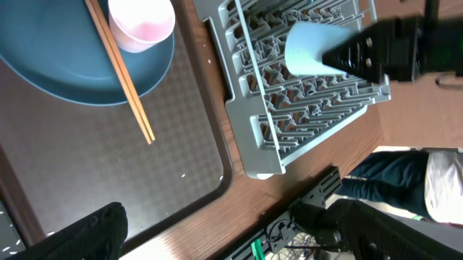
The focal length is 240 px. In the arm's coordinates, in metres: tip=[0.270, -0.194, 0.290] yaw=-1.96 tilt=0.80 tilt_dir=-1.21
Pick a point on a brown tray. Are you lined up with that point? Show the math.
Brown tray: at (81, 163)
Spot straight below the gripper: (107, 163)
Offset right in the picture: about -0.031 m
Offset up in the picture: about 0.000 m
Picture right, in the arm's axes = (cos(yaw), sin(yaw)) = (cos(-1.96), sin(-1.96)) = (-0.379, -0.925)
Picture up, in the arm's axes = (-sin(yaw), cos(yaw)) = (0.925, -0.379)
Move = offset right * picture right + offset up * picture up = -0.031 * (-0.379, -0.925) + 0.000 * (0.925, -0.379) = (0.012, 0.029) m
New position = tip + move = (0.270, -0.194) + (0.012, 0.029) = (0.282, -0.165) m
Length of the move = sqrt(0.012^2 + 0.029^2) = 0.031 m
Lined up (within 0.02 m)? 0.031 >= 0.02, so no
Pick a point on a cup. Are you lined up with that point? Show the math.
Cup: at (142, 18)
Spot straight below the gripper: (107, 163)
Offset right in the picture: about 0.021 m
Offset up in the picture: about 0.185 m
Picture right, in the arm's axes = (cos(yaw), sin(yaw)) = (cos(-1.96), sin(-1.96)) = (-0.379, -0.925)
Picture up, in the arm's axes = (-sin(yaw), cos(yaw)) = (0.925, -0.379)
Move = offset right * picture right + offset up * picture up = 0.021 * (-0.379, -0.925) + 0.185 * (0.925, -0.379) = (0.163, -0.090) m
New position = tip + move = (0.270, -0.194) + (0.163, -0.090) = (0.433, -0.284) m
Length of the move = sqrt(0.163^2 + (-0.090)^2) = 0.186 m
Lined up (within 0.02 m)? 0.186 >= 0.02, so no
